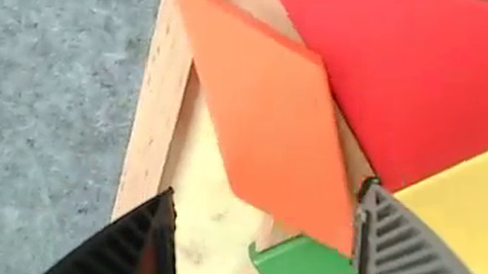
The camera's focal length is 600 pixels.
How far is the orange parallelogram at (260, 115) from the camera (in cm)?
12.9
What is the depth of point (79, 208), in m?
0.158
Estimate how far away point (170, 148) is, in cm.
14.1
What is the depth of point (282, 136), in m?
0.127
